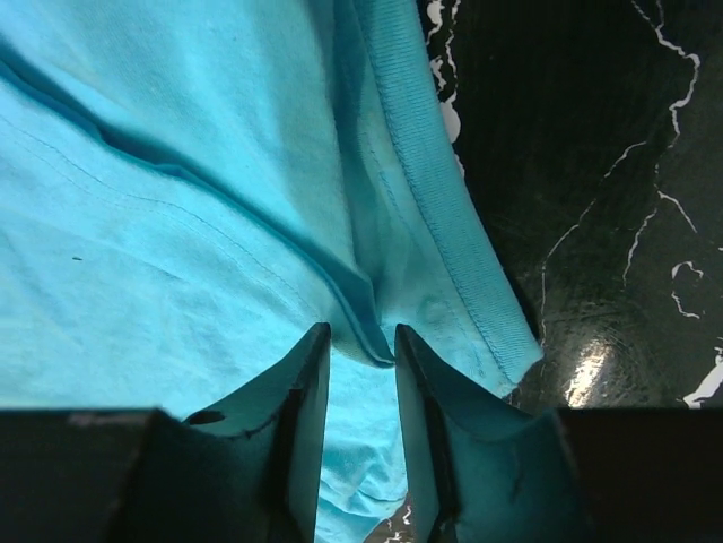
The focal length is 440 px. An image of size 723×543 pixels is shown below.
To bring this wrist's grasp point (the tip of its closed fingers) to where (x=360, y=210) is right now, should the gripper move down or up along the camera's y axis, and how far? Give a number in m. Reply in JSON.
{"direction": "up", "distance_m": 0.039}

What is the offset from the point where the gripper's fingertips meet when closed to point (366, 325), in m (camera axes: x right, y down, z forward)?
(0.002, -0.003, 0.002)

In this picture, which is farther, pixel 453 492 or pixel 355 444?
pixel 355 444

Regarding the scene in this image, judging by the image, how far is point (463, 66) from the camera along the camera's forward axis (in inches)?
4.40

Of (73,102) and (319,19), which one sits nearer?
(319,19)

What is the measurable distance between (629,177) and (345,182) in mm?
78

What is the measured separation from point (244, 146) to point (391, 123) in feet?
0.130

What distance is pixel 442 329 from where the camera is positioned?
0.525ft

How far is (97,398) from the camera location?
254 millimetres

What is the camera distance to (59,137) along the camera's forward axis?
12.6cm

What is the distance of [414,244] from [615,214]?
0.192ft

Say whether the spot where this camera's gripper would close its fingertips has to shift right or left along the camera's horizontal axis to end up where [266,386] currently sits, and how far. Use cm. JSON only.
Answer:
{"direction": "left", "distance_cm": 1.9}

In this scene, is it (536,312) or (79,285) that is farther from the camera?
(79,285)

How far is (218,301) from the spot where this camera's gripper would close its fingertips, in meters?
0.064

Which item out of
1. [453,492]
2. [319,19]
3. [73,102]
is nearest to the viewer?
[453,492]

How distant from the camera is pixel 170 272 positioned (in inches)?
6.31

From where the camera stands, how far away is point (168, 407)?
0.241m

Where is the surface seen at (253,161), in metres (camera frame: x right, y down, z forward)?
(-0.030, -0.031, 0.119)

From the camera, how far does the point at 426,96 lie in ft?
0.375

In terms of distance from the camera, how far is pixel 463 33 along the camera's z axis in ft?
0.352

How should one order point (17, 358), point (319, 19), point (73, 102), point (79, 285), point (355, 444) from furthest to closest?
point (17, 358), point (355, 444), point (79, 285), point (73, 102), point (319, 19)

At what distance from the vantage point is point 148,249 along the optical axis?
0.510ft

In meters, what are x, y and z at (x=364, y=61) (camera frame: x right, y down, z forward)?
(0.000, -0.054, 0.111)

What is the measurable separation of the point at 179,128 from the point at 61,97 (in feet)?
0.119

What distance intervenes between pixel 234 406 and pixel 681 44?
12.3 centimetres

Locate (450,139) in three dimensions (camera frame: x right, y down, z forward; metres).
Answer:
(0.024, -0.038, 0.123)

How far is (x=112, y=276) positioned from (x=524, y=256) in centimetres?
16.5
